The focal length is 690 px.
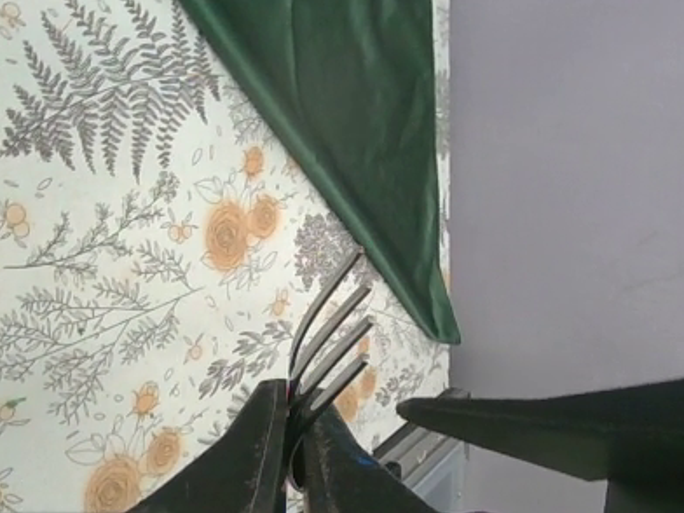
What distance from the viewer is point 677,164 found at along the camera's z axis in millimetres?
684

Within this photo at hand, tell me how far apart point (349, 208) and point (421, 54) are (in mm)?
197

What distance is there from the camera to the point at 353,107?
567 mm

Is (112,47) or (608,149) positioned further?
(608,149)

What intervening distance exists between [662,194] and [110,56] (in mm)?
552

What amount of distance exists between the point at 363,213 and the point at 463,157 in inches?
9.78

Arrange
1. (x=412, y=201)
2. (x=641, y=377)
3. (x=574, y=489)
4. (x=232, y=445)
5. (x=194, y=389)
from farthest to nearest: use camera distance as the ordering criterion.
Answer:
1. (x=574, y=489)
2. (x=641, y=377)
3. (x=412, y=201)
4. (x=194, y=389)
5. (x=232, y=445)

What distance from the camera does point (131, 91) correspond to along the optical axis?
0.370 metres

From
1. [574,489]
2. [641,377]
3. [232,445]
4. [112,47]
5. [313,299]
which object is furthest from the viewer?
[574,489]

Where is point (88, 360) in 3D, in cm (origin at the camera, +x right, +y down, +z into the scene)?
(-13.5, 5.5, 35.2)

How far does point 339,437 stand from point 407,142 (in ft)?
1.855

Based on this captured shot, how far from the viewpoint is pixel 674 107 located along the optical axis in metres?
0.679

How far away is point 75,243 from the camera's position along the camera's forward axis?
343mm

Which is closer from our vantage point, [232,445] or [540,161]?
[232,445]

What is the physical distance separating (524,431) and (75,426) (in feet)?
0.820

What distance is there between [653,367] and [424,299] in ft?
0.826

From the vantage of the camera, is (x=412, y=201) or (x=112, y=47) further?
(x=412, y=201)

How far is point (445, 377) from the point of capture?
789 mm

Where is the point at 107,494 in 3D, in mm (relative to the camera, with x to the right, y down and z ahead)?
(-132, 133, 366)

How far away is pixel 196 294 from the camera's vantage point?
421mm

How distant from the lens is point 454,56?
2.525ft

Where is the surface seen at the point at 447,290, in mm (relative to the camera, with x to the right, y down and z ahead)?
(117, 39, 775)

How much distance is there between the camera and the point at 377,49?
595mm
